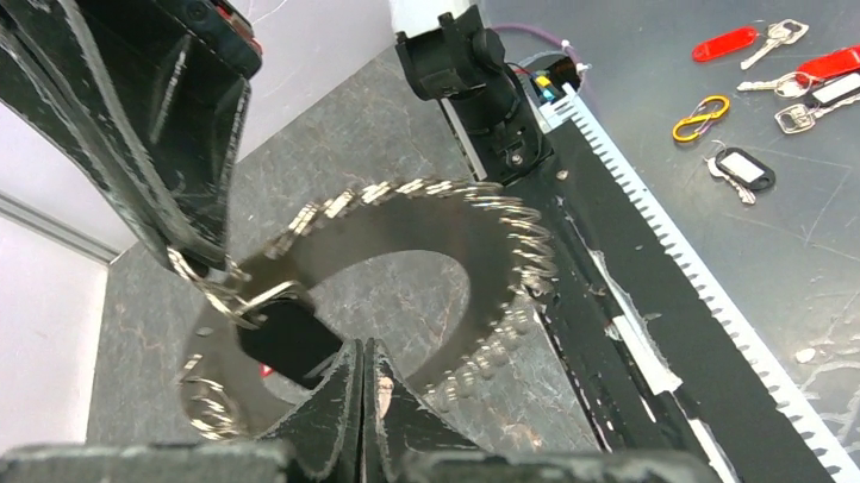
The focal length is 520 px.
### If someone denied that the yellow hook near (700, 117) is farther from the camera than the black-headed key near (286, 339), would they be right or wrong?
Wrong

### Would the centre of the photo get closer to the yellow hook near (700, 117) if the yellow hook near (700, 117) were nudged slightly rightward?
No

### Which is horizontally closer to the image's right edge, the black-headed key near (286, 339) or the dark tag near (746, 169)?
The dark tag

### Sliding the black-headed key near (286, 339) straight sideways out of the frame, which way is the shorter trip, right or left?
Left

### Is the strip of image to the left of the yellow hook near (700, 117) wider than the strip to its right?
Yes

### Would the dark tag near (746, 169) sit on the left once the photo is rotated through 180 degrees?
Yes

